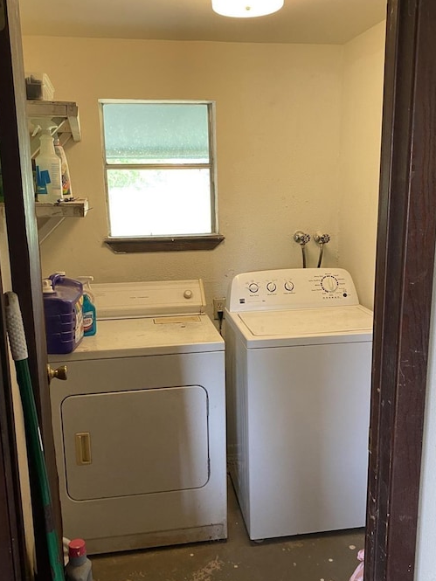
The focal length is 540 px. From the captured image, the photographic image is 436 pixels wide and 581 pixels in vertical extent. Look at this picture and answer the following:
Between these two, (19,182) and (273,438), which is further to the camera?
(273,438)

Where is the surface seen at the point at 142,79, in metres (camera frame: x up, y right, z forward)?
(1.04, -0.37, 2.67)

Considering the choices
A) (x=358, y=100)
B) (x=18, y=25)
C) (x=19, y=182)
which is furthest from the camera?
(x=358, y=100)

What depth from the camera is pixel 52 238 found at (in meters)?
2.75

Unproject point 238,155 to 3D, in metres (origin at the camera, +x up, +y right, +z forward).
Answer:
(0.70, 0.11, 2.83)

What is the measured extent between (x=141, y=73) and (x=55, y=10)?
21.5 inches

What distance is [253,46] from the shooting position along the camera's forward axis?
2.73 meters

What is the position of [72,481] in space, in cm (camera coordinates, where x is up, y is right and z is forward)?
(-77, -58, 215)

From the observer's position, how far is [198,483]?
2.23m

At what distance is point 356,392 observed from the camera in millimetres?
2202

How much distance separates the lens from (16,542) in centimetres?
101

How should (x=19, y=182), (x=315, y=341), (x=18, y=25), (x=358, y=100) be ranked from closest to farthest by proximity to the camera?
(x=19, y=182), (x=18, y=25), (x=315, y=341), (x=358, y=100)

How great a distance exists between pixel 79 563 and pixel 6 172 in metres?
1.34

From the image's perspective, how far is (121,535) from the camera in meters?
2.22

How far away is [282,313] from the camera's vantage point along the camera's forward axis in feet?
8.48

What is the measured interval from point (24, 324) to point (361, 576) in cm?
112

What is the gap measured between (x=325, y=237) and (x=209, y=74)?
104cm

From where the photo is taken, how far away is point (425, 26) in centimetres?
90

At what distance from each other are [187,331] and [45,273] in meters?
0.93

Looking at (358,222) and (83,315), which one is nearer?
(83,315)

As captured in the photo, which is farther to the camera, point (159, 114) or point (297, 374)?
point (159, 114)

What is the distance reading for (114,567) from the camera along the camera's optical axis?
2155mm

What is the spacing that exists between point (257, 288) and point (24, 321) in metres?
1.64
